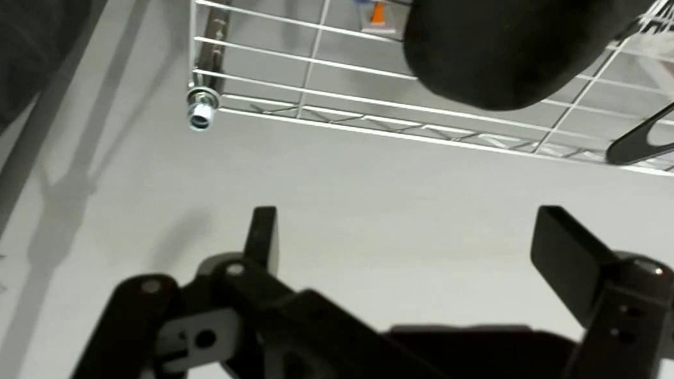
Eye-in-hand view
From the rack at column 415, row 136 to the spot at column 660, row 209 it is 23 in.
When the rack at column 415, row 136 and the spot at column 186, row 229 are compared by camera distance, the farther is the spot at column 186, row 229.
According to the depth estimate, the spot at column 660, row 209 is 32 in from the camera.
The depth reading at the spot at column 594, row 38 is 12 in.
